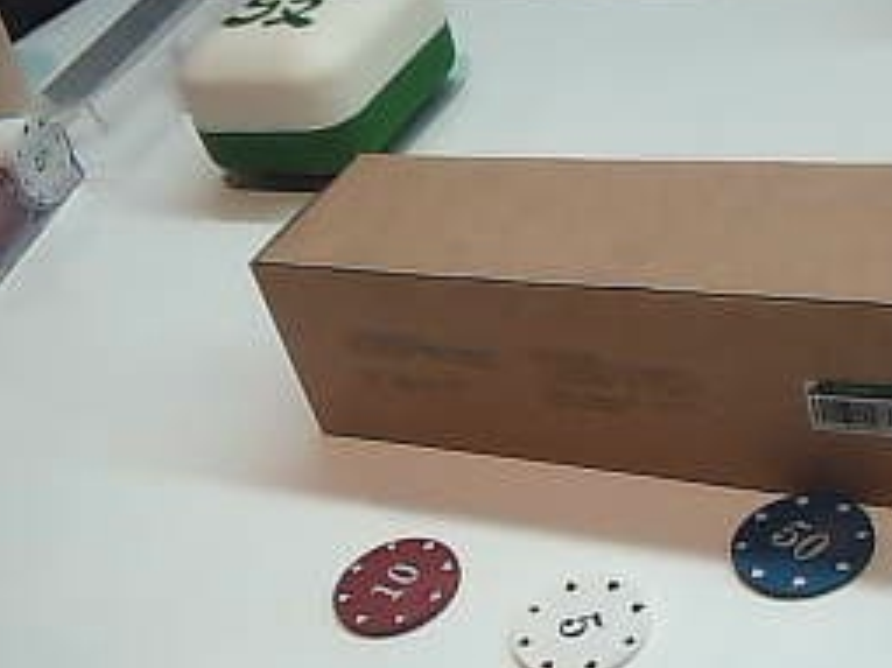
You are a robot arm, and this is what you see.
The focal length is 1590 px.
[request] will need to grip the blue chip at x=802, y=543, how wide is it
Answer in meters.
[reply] Best guess: 0.039 meters.
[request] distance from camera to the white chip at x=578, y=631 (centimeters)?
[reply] 42.8 centimeters from the camera.
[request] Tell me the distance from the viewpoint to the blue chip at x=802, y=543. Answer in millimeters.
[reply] Somewhere near 429 millimeters.
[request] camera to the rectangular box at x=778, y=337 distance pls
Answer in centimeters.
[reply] Around 41.0 centimeters.
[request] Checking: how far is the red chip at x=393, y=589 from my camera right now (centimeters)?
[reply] That's 46.2 centimeters.
